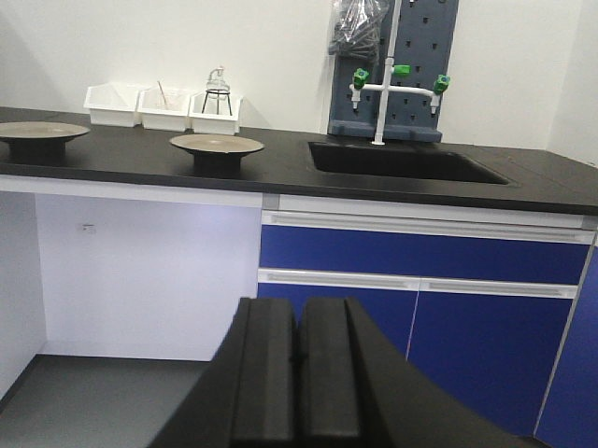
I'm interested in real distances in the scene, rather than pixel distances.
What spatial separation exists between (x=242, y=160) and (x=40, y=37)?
0.95 metres

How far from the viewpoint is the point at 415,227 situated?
42.20 inches

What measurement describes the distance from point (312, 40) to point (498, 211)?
91.3 centimetres

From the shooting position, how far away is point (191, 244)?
1.44 m

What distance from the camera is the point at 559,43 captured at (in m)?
1.68

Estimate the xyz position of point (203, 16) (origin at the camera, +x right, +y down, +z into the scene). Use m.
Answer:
(-0.325, -0.658, 1.587)

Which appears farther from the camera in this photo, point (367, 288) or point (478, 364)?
point (478, 364)

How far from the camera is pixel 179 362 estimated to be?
1568 mm

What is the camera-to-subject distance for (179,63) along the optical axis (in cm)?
163.2

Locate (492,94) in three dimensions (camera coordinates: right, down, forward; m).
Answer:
(0.716, -0.424, 1.724)

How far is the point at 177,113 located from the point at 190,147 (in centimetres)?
39.5

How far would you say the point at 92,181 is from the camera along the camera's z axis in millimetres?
982

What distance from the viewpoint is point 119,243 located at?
4.688ft

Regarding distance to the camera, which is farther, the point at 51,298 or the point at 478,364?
the point at 51,298

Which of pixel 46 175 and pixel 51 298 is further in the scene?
pixel 51 298

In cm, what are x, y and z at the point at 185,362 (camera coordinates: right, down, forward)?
(-38.2, 51.8, 157.0)

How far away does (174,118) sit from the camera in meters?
1.47

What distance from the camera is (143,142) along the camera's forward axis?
1.28m

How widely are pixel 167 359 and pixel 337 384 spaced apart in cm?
163.0

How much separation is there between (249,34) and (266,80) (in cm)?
16.4

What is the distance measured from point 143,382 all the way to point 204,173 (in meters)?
0.81

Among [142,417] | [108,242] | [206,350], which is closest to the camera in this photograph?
[142,417]

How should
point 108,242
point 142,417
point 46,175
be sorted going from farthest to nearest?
point 108,242, point 142,417, point 46,175
